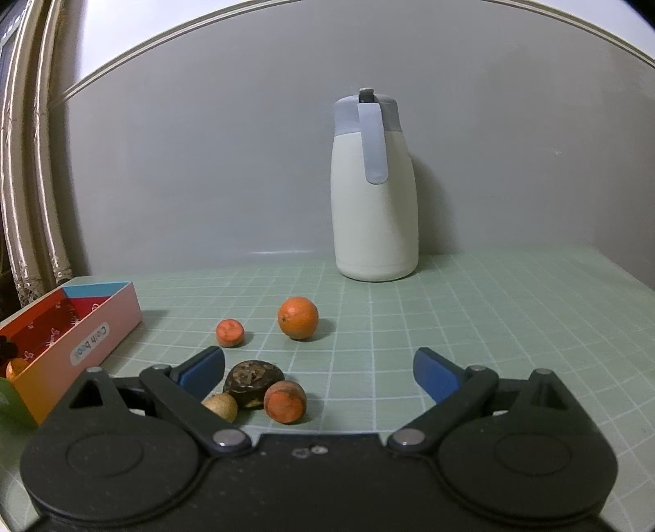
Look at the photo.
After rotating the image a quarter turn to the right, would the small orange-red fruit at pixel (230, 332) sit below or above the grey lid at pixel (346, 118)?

above

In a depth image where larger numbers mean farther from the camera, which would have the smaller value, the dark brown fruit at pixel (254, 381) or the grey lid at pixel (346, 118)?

the dark brown fruit

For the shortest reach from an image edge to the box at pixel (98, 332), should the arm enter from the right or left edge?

left

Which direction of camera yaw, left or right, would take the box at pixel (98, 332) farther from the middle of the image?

right

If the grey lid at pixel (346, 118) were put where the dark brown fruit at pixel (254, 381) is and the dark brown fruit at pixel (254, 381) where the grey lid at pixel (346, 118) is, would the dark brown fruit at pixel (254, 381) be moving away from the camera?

yes

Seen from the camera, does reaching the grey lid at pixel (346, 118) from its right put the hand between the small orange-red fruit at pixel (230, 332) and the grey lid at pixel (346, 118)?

no

